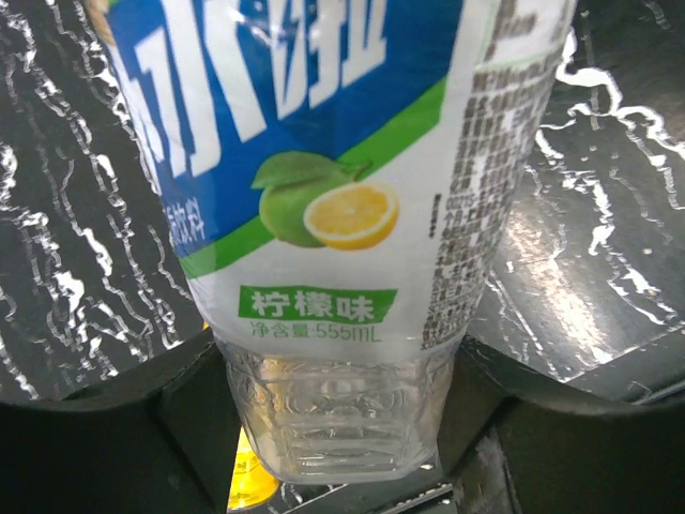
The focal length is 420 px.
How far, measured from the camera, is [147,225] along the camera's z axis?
38.7 centimetres

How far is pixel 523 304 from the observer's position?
301 mm

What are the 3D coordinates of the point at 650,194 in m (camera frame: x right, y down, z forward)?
(0.203, -0.044, 0.274)

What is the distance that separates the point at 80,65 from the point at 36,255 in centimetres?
19.6

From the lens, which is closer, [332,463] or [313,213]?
[313,213]

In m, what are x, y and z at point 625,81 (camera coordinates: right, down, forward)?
(0.186, -0.118, 0.272)

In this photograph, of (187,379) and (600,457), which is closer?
(600,457)

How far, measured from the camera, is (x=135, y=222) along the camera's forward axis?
39.0cm

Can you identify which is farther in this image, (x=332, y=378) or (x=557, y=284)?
(x=557, y=284)

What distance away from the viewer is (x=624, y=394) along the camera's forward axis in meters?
0.292

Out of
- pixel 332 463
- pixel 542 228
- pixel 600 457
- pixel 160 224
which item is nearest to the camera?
pixel 600 457

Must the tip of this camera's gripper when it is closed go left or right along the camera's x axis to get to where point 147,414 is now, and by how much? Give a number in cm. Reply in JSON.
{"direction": "left", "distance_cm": 3.0}

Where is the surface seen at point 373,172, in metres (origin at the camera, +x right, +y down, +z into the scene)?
(0.004, -0.013, 0.060)

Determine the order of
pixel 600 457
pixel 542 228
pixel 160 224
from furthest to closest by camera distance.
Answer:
1. pixel 160 224
2. pixel 542 228
3. pixel 600 457

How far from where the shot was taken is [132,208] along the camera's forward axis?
1.279ft

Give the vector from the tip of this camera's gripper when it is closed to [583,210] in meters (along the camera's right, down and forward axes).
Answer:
(0.167, -0.054, 0.136)

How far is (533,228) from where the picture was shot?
295mm

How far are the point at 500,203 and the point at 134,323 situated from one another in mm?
408

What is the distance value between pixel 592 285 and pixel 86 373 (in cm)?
46.7

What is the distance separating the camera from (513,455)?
0.071 m

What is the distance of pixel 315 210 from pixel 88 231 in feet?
1.386

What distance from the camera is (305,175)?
2.40 inches

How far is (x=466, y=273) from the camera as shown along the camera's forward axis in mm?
76

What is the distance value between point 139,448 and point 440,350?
0.061 m

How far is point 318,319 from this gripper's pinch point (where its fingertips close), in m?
0.069

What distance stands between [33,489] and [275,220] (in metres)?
0.045

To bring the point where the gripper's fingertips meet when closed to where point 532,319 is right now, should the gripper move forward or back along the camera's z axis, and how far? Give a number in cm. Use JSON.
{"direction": "forward", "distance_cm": 15.1}
